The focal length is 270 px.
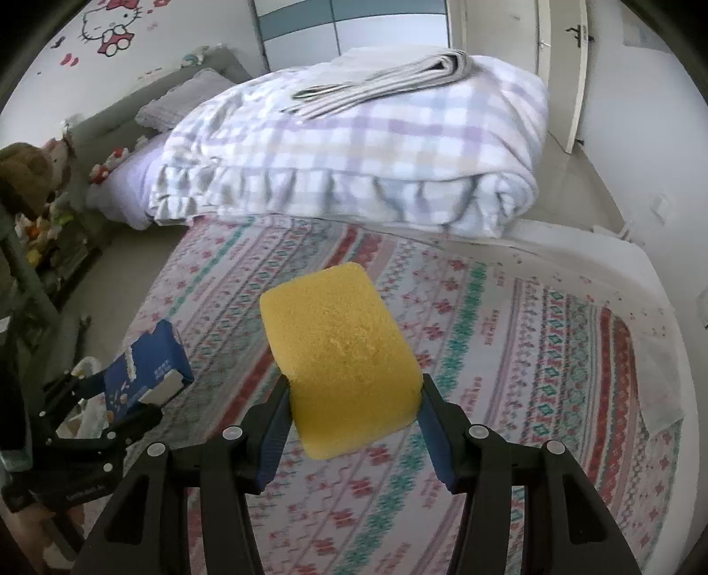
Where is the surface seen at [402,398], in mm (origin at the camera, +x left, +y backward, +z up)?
(-19, -106, -35)

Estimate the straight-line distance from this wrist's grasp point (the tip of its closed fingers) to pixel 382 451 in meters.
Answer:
0.085

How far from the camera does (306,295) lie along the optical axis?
0.132 m

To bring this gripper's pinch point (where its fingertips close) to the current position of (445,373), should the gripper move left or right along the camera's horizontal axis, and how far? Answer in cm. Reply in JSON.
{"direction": "right", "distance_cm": 7.0}

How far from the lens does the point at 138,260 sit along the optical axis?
926 millimetres

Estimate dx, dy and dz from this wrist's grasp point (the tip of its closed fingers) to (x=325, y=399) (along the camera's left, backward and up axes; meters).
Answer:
(0.014, 0.024, 0.001)

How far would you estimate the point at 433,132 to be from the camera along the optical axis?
200 millimetres

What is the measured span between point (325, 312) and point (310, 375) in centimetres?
3.0

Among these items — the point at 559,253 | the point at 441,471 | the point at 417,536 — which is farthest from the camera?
the point at 559,253

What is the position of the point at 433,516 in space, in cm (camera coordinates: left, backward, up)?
(-5.4, -14.6, -14.3)

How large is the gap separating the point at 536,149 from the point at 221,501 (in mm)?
310

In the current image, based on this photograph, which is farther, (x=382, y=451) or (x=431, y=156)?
(x=431, y=156)

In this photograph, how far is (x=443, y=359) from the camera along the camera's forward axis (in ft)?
0.705

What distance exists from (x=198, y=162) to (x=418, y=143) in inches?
14.45

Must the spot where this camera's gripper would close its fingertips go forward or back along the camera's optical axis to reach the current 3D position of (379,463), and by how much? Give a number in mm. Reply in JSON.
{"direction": "forward", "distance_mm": 46}

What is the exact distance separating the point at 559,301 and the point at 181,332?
1.350 feet

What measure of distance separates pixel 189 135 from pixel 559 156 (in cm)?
201.0

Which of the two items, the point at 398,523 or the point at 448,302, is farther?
the point at 448,302

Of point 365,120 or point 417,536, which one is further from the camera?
point 365,120

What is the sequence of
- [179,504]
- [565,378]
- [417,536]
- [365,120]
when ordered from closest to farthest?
1. [179,504]
2. [417,536]
3. [565,378]
4. [365,120]

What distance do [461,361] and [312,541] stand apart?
0.605ft

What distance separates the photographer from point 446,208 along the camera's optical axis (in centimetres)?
24.3

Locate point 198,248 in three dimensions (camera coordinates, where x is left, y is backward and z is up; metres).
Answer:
(0.232, -0.346, 0.092)

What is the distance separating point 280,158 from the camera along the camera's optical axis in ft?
0.894

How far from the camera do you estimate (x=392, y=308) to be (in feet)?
0.818

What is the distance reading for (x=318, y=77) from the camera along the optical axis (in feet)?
0.766

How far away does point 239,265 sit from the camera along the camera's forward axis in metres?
0.311
